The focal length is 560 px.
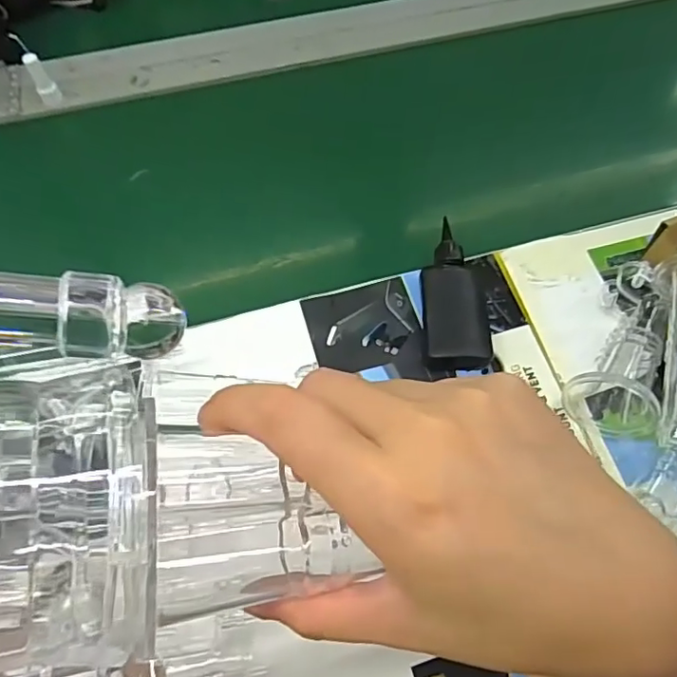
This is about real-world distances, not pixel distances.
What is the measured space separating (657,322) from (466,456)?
13.66 inches

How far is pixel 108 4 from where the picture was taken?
0.75 metres

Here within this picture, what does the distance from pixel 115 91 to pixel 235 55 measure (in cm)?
13.8

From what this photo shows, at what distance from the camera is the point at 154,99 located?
64.0cm

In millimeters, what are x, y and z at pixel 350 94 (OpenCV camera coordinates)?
(17, -282, 672)

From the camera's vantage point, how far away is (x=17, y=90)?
640 mm

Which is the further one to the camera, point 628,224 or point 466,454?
point 628,224

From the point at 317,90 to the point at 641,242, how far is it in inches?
15.47

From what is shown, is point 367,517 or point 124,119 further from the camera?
point 124,119

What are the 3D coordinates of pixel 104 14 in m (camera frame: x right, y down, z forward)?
(-0.288, -0.402, 0.751)

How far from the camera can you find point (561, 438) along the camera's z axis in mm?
176

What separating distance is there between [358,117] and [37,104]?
346mm

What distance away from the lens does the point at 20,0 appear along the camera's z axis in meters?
0.70

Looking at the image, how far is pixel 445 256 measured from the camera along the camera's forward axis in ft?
1.62

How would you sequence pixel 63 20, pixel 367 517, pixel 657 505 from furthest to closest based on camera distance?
pixel 63 20 → pixel 657 505 → pixel 367 517

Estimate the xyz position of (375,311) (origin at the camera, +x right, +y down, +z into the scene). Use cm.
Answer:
(3.4, -2.2, 49.0)

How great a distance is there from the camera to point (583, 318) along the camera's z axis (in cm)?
47.5

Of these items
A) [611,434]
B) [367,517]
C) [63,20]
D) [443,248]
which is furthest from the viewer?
[63,20]

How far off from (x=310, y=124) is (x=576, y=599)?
24.94 inches

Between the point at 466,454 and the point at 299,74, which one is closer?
the point at 466,454

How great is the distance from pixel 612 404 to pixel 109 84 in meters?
0.60

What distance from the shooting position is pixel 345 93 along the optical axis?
67.0 cm

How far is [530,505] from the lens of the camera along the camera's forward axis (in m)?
0.15
